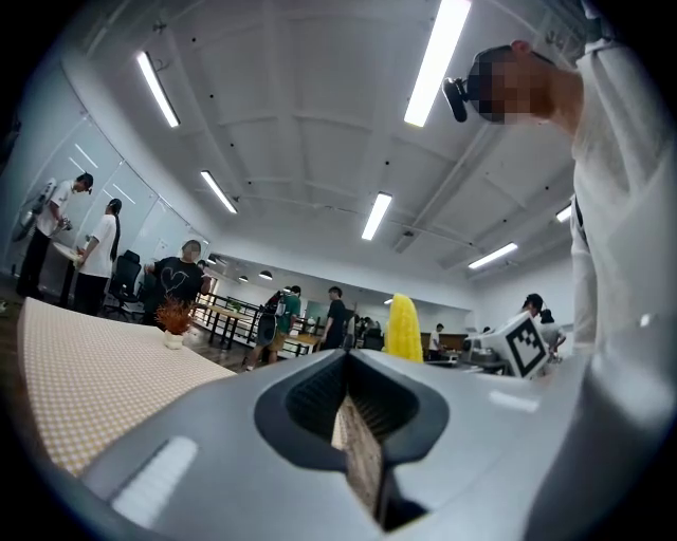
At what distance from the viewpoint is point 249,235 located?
162.59 inches

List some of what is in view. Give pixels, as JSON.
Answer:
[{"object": "cob", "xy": [404, 328]}]

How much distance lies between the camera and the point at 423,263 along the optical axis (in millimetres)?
4336

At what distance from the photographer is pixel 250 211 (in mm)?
4147

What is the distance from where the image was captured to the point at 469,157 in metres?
1.643

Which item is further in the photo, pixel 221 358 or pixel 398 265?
pixel 398 265

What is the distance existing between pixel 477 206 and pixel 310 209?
374.3cm

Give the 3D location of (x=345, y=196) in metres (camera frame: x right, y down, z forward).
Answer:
(0.075, -1.605, 3.314)

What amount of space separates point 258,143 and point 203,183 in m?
1.863

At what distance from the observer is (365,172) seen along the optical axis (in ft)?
8.404

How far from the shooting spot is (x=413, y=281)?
4.154 meters

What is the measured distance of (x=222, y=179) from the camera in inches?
116.88

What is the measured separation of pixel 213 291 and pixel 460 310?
8527mm

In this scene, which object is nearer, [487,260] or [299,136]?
[299,136]

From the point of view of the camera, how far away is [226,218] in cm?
414.6

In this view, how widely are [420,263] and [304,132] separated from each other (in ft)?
13.741

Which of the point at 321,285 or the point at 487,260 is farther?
the point at 321,285

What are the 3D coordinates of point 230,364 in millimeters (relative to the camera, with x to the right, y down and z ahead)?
(-1754, 1496, 1981)
